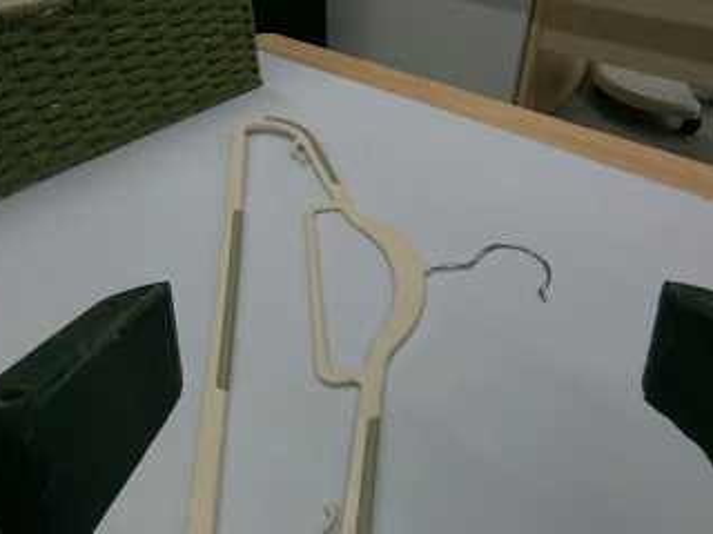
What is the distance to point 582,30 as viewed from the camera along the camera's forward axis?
1298 mm

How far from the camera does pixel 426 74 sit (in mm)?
1596

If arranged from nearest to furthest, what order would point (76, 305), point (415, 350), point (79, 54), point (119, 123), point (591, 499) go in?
point (591, 499) → point (415, 350) → point (76, 305) → point (79, 54) → point (119, 123)

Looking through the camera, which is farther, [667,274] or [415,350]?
[667,274]

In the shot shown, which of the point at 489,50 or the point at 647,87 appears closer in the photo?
the point at 489,50

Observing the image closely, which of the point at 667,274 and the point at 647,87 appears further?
the point at 647,87

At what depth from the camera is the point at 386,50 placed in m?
1.617

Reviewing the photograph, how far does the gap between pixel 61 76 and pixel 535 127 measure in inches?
16.59

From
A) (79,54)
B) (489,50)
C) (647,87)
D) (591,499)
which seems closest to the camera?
(591,499)

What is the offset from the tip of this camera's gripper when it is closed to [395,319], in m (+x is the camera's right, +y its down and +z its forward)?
(0.011, 0.023, 0.165)

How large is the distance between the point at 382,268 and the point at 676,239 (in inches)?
8.00

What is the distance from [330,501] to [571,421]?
120mm

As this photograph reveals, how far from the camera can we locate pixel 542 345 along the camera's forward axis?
0.862 ft

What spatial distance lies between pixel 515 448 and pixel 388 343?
0.269 ft

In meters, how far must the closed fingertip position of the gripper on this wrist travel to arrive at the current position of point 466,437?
0.141

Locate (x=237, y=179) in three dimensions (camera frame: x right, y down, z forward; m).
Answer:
(-0.093, -0.069, 0.381)

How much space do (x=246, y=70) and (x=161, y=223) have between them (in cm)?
22.3

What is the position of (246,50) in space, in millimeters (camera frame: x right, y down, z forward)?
(-109, -216, 482)

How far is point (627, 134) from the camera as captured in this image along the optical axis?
1632 mm

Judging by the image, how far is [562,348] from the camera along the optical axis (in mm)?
262

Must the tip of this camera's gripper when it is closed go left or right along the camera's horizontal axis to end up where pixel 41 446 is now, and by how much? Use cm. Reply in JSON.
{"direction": "left", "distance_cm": 4.9}

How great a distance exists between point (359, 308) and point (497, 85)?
1.410 m

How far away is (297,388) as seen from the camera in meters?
0.248

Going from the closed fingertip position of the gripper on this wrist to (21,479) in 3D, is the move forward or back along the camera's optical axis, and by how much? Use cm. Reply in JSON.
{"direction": "back", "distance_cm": 5.4}

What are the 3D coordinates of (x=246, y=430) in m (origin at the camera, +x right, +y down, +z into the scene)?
(-0.052, 0.078, 0.231)

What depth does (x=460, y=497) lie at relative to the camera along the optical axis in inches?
8.11

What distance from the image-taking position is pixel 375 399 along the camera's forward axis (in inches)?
9.39
